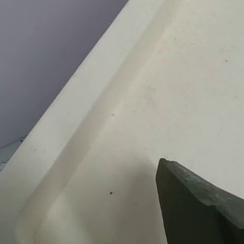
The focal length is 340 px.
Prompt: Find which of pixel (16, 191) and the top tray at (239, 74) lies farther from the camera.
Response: top tray at (239, 74)

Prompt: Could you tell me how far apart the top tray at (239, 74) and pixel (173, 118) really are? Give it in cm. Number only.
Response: 4.8

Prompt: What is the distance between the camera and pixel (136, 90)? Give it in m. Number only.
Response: 0.178

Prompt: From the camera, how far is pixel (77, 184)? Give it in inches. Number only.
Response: 6.0

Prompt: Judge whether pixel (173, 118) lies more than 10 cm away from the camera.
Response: Yes

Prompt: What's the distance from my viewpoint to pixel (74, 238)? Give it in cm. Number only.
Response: 14.2

